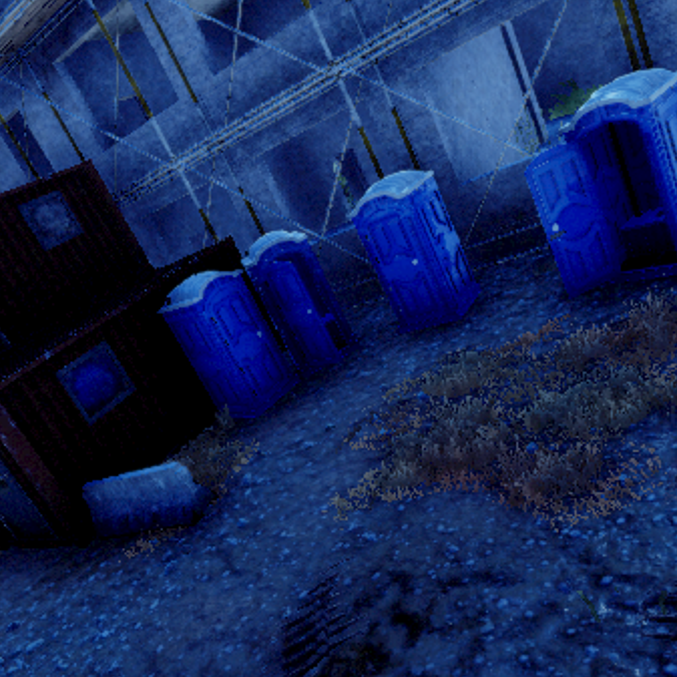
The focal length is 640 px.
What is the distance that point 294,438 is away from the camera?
9.14 m

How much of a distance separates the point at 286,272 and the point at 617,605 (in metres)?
7.39

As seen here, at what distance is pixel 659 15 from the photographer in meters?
10.1

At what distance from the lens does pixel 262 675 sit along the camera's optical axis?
5.09 metres

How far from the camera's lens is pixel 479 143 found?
15057 millimetres

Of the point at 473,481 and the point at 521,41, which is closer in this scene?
the point at 473,481

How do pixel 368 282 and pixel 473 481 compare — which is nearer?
pixel 473 481

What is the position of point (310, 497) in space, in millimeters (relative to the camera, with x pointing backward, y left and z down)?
(-7394, 346, 1877)

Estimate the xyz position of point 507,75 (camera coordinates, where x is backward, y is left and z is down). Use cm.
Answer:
(-1791, -444, -694)

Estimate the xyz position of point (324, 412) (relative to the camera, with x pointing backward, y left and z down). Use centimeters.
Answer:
(-952, 23, 114)

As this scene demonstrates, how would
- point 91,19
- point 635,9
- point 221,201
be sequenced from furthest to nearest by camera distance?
1. point 221,201
2. point 91,19
3. point 635,9

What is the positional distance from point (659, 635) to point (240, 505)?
5.17 m

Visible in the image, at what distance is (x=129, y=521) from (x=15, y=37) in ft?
38.2

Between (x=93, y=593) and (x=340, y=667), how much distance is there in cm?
415

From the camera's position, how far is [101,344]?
32.5ft

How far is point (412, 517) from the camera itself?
6.17 metres

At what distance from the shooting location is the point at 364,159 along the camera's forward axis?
21809 millimetres

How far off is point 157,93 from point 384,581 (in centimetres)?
1675

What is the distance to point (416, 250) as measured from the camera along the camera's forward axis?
10314mm

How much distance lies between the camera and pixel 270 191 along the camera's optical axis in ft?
47.2

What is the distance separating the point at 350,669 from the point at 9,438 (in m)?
5.95

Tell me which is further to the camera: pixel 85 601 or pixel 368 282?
pixel 368 282

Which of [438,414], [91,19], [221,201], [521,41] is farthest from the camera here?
[521,41]
